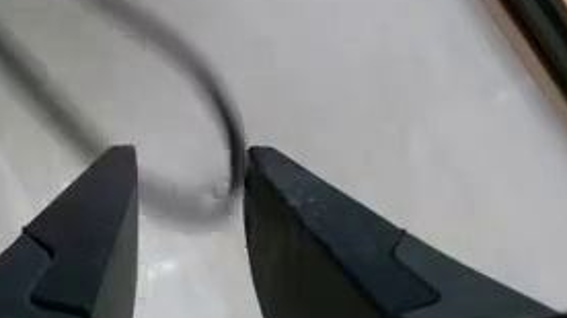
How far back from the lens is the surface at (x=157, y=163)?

The camera is separated from the surface at (x=157, y=163) by 377 millimeters.

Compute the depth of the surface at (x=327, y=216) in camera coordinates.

The camera sees the surface at (x=327, y=216) at a depth of 85 millimeters.

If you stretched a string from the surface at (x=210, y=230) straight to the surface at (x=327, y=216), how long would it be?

The distance of the surface at (x=210, y=230) from the surface at (x=327, y=216) is about 299 millimeters.

